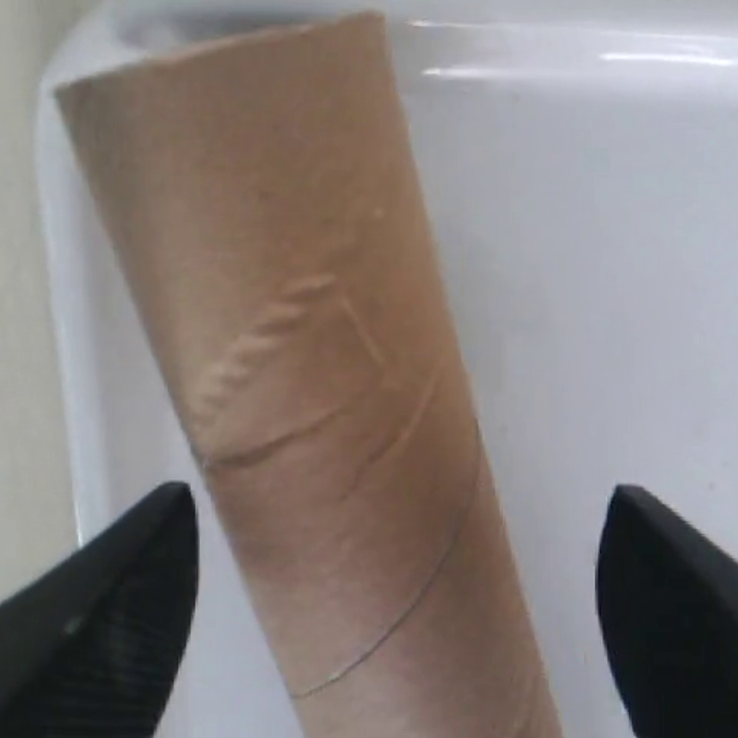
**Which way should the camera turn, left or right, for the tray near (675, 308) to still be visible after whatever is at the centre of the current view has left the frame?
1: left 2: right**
2: right

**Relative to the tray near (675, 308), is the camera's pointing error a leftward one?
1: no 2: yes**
2: yes

